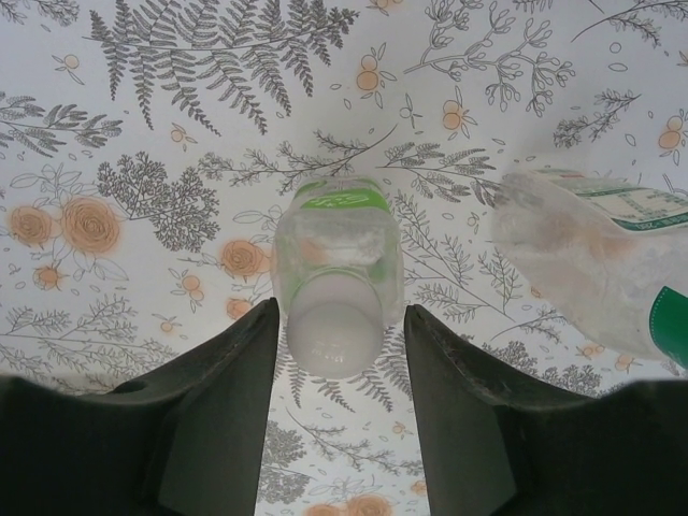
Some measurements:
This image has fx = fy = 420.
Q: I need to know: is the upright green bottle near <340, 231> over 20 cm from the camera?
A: No
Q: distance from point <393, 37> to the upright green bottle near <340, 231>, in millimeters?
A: Roughly 151 mm
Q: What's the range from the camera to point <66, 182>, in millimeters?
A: Roughly 280 mm
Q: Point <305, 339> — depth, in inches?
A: Roughly 5.5 in
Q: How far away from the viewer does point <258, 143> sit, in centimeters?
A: Roughly 27.0 cm
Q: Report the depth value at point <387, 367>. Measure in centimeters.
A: Roughly 32.3 cm
